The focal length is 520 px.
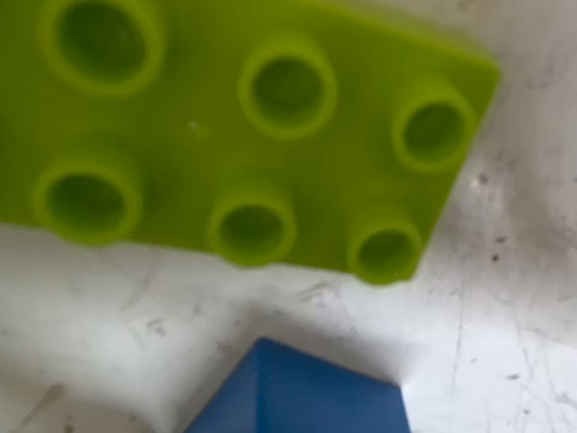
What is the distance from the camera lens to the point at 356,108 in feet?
0.18

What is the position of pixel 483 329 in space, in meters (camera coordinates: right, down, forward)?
(0.037, 0.020, 0.093)

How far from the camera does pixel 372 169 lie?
6.0cm

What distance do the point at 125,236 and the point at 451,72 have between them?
0.126ft

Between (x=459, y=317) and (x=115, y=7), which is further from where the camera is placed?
(x=459, y=317)

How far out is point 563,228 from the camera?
3.18 inches

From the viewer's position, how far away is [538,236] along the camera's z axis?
0.268 ft

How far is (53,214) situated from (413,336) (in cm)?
6.0

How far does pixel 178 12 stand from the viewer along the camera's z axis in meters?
0.05

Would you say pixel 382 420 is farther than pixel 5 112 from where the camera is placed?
Yes

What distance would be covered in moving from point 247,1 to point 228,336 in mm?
54

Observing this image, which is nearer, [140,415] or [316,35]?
[316,35]

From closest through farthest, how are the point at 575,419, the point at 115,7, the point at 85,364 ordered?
1. the point at 115,7
2. the point at 85,364
3. the point at 575,419

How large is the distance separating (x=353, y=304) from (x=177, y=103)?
46 millimetres

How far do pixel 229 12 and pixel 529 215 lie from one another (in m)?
0.06

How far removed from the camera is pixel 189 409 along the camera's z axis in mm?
98

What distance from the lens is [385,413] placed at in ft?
0.31

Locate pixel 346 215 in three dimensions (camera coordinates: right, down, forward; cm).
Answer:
(0.8, 0.0, 6.4)

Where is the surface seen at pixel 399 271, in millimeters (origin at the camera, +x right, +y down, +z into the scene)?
(14, 6, 64)

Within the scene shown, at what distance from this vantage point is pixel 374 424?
90 millimetres

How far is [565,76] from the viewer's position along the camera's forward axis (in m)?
0.07

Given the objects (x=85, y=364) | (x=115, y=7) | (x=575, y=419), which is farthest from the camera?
(x=575, y=419)

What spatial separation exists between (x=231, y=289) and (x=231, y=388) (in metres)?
0.02
